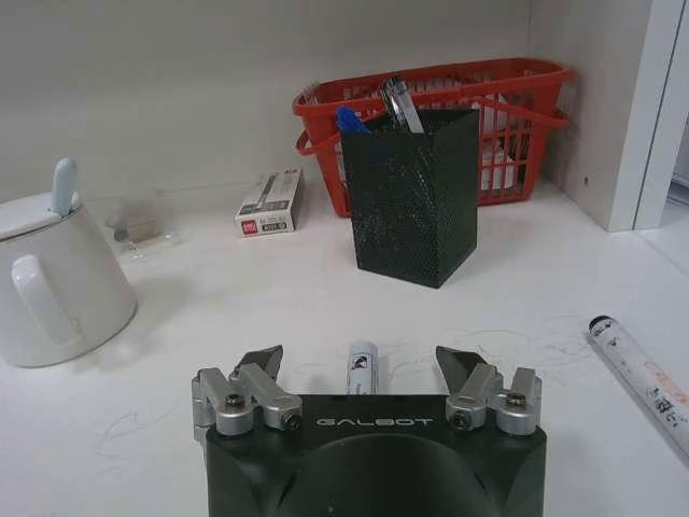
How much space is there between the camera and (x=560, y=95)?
40.1 centimetres

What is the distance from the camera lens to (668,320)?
0.240 metres

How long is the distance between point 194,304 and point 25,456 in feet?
0.454

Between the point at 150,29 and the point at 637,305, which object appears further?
the point at 150,29

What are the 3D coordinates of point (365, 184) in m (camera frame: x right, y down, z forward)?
(0.018, -0.054, 0.294)

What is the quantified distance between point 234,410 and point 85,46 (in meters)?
0.578

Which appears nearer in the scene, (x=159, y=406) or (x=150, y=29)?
(x=159, y=406)

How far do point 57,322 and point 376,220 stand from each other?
0.212 metres

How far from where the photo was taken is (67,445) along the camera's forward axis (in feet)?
0.722

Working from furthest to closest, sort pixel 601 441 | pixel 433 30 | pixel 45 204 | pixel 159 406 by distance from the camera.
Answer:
pixel 433 30, pixel 45 204, pixel 159 406, pixel 601 441

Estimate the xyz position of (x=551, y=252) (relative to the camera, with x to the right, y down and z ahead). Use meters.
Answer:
(0.162, -0.007, 0.320)

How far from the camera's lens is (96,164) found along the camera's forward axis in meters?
0.593

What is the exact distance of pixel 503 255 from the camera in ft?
1.068

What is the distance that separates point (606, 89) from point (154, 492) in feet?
1.294

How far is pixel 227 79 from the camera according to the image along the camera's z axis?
523 mm

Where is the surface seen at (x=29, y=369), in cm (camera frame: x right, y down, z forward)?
(-21.0, 7.3, 28.2)

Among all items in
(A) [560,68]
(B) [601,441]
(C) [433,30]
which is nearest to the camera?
(B) [601,441]

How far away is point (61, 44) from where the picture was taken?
518mm

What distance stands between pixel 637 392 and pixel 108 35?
62.5cm

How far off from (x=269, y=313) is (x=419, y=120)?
0.183m

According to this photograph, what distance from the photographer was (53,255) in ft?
0.852

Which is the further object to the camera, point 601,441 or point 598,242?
point 598,242

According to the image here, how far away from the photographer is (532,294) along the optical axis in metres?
0.279
